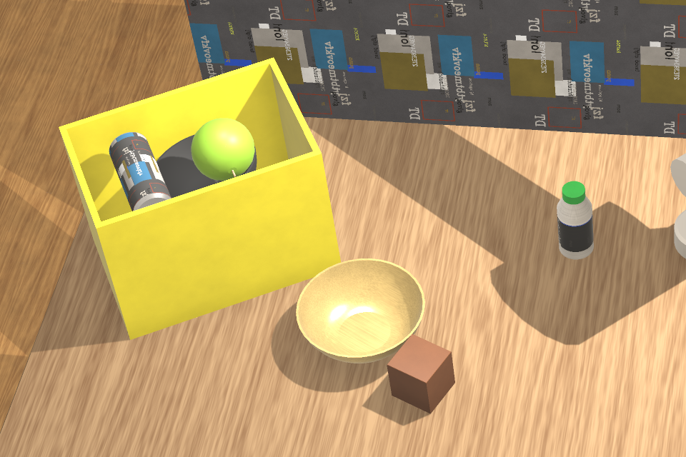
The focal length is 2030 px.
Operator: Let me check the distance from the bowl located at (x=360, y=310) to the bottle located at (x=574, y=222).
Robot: 1.0ft.
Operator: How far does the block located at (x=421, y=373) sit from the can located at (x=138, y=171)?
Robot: 1.5ft.
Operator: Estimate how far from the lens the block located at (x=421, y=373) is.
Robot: 8.3ft.
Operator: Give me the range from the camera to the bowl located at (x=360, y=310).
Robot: 8.8ft.
